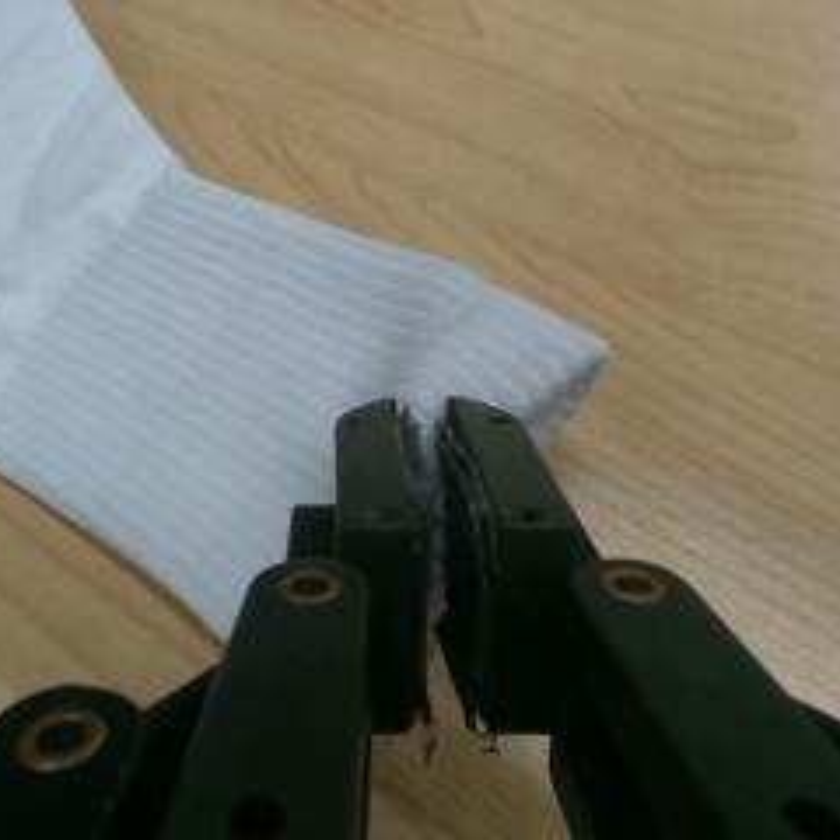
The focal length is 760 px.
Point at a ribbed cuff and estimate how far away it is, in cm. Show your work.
Location: (239, 320)
Opposite edges: (154, 573), (392, 248)
Apparent span = √((392 - 154)² + (573 - 248)²) = 403 px
Physical span ≈ 7.4 cm
Depth = focal length · physical span / apparent span = 760 · 7.4 / 403 = 14.0 cm
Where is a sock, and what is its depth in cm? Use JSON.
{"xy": [117, 334], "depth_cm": 15.6}
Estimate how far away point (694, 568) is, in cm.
12.5
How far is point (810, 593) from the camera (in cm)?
12.1
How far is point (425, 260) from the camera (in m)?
0.14
